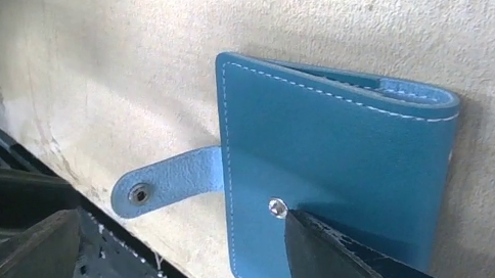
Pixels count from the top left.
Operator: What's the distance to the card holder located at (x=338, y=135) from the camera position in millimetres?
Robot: 123
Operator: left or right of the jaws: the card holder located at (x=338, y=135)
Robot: right
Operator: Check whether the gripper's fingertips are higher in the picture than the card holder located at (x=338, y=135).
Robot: no
